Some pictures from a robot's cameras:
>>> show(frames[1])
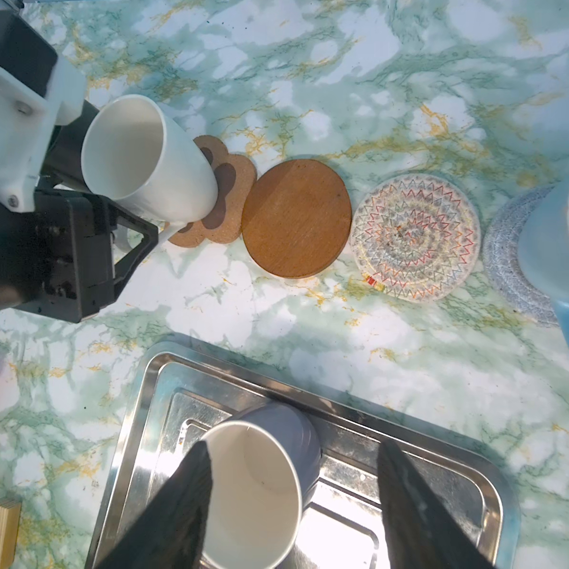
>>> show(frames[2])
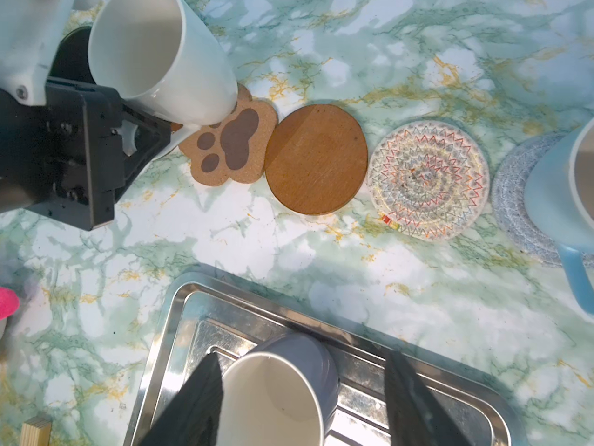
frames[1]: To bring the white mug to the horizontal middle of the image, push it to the right.
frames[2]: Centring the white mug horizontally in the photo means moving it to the right.
